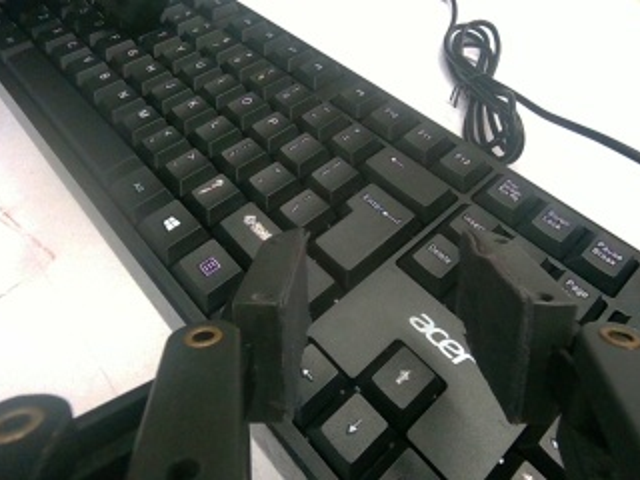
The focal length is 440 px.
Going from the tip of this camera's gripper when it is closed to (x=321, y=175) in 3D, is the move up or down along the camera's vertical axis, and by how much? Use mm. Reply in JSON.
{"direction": "up", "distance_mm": 31}

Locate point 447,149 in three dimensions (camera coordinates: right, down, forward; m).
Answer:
(0.051, -0.036, 0.171)

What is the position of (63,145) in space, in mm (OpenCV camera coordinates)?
(-107, -40, 188)

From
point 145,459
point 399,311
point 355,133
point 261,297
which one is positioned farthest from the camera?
point 355,133

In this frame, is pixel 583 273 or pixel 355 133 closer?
pixel 583 273

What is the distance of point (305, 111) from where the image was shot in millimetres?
188

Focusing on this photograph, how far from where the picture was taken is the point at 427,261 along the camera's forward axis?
0.456 ft

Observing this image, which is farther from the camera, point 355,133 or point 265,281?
point 355,133

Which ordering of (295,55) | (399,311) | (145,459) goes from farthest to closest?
(295,55) > (399,311) > (145,459)

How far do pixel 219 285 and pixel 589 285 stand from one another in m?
0.117

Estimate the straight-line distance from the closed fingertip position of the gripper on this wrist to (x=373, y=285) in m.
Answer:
0.029

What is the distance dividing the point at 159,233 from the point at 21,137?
0.378ft

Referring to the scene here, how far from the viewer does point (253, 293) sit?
0.247 feet

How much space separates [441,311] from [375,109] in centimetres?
9.7

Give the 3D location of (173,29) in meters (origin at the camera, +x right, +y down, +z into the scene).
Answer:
(-0.078, -0.112, 0.234)

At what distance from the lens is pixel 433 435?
113mm

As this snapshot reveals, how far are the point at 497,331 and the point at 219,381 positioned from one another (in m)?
0.051

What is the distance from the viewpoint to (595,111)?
0.218m

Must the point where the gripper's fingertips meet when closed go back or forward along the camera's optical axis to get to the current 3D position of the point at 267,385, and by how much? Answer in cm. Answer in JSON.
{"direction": "back", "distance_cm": 3.7}

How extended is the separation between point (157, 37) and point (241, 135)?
0.297 feet

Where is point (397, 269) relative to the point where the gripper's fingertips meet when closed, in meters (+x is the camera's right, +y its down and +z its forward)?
(0.010, 0.003, 0.031)

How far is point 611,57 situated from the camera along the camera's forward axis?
249 mm

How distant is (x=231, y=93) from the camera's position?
0.195 metres

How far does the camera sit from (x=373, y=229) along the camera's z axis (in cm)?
14.7

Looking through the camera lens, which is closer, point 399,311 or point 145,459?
point 145,459

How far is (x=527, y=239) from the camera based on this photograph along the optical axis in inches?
5.83

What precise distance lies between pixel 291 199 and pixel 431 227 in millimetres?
52
